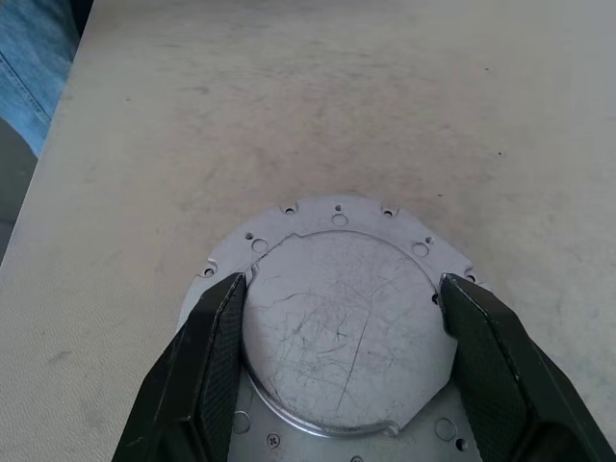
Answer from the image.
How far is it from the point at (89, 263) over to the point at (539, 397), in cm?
roughly 15.4 centimeters
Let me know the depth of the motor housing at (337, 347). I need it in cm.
roughly 9.2 centimeters
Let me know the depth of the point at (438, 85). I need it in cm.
roughly 21.8 centimeters
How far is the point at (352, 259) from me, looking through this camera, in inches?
roughly 4.2 inches
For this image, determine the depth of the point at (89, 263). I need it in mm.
roughly 152 millimeters
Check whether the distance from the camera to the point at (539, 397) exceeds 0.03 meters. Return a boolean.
true
